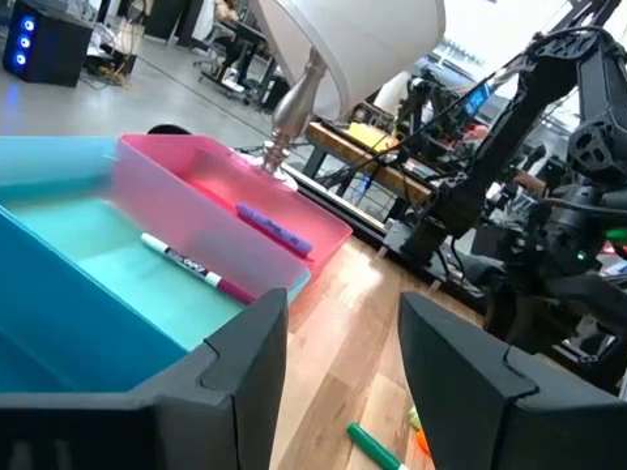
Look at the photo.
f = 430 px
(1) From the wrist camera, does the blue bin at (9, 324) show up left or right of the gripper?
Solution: Confirmed: left.
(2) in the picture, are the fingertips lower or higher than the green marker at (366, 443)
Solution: In the picture, the fingertips appear higher than the green marker at (366, 443).
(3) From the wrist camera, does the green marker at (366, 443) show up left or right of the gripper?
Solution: Confirmed: right.
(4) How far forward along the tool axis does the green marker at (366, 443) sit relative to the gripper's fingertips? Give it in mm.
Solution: 155 millimetres more.
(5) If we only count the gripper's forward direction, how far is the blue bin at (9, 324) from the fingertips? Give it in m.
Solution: Approx. 0.128 metres.
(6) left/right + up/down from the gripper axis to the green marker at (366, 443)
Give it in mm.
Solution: The gripper should go 31 millimetres right and 203 millimetres down.
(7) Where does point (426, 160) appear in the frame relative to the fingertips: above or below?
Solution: Point (426, 160) appears above the fingertips in the frame.
